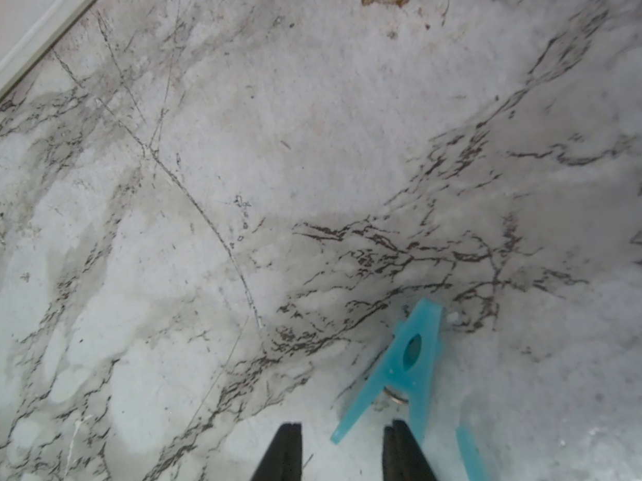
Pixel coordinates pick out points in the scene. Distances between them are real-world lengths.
The estimated distance from the point at <209, 174> to the point at <90, 264> is 77 millimetres.
The point at <234, 58> is at a depth of 152 millimetres.
Of the point at <209, 174> and the point at <504, 276>, the camera is farther from the point at <209, 174>.
